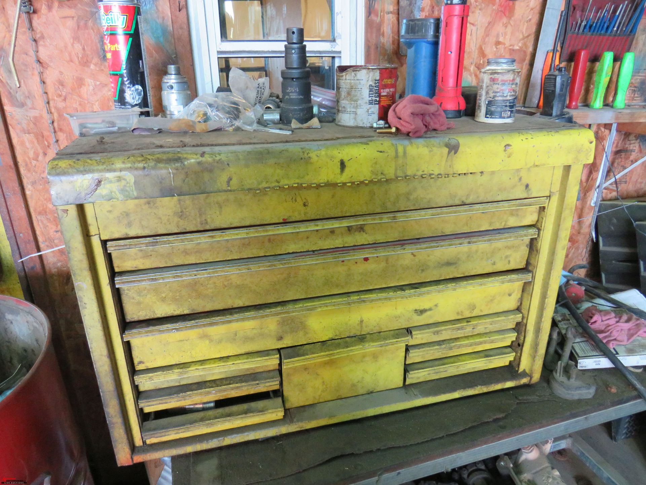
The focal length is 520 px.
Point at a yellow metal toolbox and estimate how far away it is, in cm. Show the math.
Location: (311, 271)
Edges: (82, 302), (567, 236)
Span in pixels = √((567 - 82)² + (302 - 236)²) = 489 px
True span ≈ 73.4 cm
Distance = focal length · true span / span in pixels = 520 · 73.4 / 489 = 78.1 cm
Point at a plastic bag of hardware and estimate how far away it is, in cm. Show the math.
Location: (207, 116)
Edges: (132, 127), (261, 108)
Span in pixels = √((261 - 132)² + (127 - 108)²) = 130 px
True span ≈ 21.1 cm
Distance = focal length · true span / span in pixels = 520 · 21.1 / 130 = 84.4 cm
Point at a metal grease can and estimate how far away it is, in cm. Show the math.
Location: (497, 91)
Edges: (492, 122), (504, 57)
Span in pixels = √((504 - 492)² + (122 - 57)²) = 66 px
True span ≈ 10.5 cm
Distance = focal length · true span / span in pixels = 520 · 10.5 / 66 = 82.7 cm
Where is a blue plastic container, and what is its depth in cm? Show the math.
Location: (421, 55)
Edges: (420, 19), (422, 95)
Span in pixels = √((422 - 420)² + (95 - 19)²) = 76 px
True span ≈ 13.5 cm
Distance = focal length · true span / span in pixels = 520 · 13.5 / 76 = 92.4 cm
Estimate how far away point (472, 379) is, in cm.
92.0
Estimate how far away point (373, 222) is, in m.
0.758
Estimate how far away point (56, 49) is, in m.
0.942
